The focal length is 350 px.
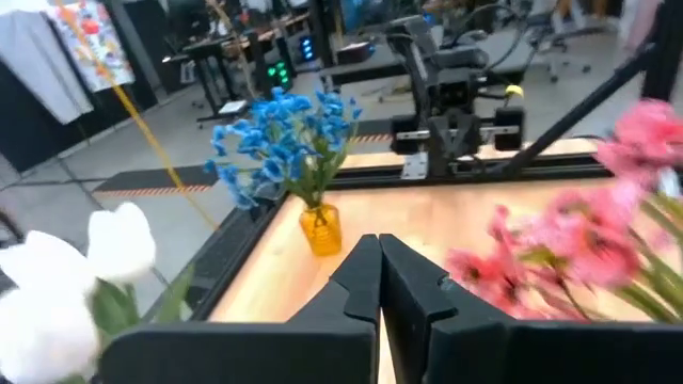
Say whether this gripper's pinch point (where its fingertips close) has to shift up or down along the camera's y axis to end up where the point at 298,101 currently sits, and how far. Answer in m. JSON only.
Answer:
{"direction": "up", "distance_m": 0.152}

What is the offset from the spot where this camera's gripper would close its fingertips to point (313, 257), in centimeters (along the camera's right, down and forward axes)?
(-6.8, 9.6, 53.1)

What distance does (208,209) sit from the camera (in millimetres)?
2624

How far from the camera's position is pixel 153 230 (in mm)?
2531

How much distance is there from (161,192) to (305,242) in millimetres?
2839

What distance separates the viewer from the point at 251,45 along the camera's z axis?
13.083 ft

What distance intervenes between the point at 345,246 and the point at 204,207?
7.526 feet

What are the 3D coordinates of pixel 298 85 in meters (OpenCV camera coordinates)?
(-0.666, -1.583, 4.989)

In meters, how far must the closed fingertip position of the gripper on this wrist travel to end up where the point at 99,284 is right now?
0.186

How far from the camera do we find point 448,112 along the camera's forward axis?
1.666ft

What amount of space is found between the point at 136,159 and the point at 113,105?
6.212ft

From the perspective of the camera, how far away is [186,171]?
3.352 m

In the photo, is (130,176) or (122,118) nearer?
(130,176)

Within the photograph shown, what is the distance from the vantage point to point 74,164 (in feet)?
13.965

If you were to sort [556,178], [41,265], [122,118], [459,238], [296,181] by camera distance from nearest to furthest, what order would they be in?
[41,265] → [296,181] → [459,238] → [556,178] → [122,118]

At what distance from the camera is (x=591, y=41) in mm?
4204

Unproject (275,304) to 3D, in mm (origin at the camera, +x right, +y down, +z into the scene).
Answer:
(-111, 176, 558)

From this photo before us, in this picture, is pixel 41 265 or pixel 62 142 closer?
pixel 41 265

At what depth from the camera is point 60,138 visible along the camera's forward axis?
4.395 meters

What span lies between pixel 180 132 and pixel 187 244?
105.20 inches

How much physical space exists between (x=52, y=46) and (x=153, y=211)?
3326mm

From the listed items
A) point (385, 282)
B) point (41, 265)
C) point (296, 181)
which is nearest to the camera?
point (385, 282)

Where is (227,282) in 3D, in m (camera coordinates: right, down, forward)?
(-0.208, 0.155, 0.616)

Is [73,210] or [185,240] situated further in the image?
[73,210]

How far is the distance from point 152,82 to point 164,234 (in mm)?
4159

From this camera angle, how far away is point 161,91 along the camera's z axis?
5.611 metres

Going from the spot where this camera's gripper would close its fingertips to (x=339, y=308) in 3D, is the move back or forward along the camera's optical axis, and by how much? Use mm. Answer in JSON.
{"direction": "back", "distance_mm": 48}
